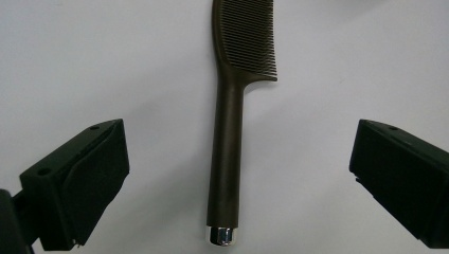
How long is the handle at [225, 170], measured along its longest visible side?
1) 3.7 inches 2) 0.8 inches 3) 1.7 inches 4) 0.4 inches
1
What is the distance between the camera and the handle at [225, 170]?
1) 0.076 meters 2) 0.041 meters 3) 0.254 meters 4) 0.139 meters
4
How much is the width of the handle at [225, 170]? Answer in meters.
0.017 meters
